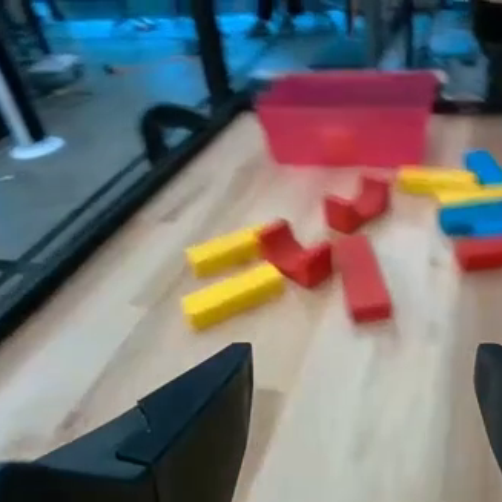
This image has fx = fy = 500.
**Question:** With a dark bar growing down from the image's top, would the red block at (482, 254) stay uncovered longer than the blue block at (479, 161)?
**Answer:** yes

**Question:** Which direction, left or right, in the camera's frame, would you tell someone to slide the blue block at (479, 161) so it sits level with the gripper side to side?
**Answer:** left

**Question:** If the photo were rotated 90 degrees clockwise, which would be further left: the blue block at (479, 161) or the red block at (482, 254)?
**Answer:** the red block

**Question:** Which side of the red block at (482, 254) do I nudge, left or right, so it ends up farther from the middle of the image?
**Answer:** left

